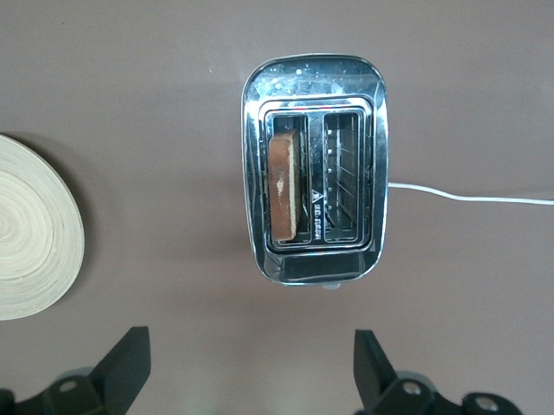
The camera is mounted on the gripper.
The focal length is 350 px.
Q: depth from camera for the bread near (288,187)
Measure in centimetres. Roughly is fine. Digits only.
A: 32
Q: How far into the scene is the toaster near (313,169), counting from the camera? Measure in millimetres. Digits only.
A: 367
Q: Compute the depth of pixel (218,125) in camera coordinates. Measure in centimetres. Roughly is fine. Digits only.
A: 53
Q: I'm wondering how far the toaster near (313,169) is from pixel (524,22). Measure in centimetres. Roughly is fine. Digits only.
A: 42
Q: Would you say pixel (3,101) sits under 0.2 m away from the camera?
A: no
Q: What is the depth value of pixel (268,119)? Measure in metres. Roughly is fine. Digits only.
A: 0.36
